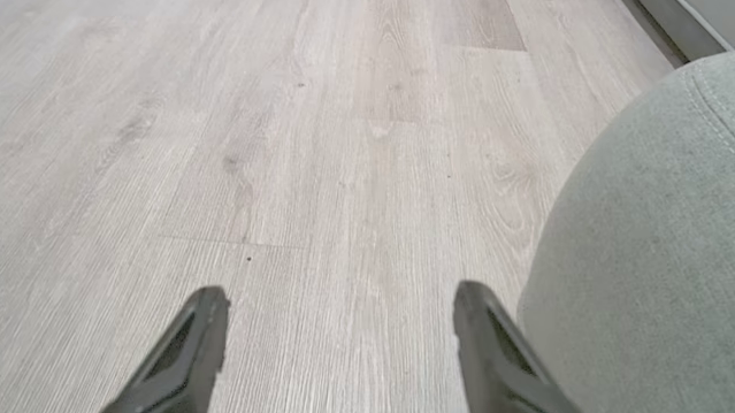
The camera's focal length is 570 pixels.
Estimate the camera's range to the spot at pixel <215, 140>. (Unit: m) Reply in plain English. 0.847 m from the camera.
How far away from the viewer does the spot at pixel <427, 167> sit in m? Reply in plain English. Roughly 0.837 m from the viewpoint.
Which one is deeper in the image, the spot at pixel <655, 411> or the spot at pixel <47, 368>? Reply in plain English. The spot at pixel <47, 368>, by depth.
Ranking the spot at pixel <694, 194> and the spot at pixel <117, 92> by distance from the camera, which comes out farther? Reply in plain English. The spot at pixel <117, 92> is deeper.
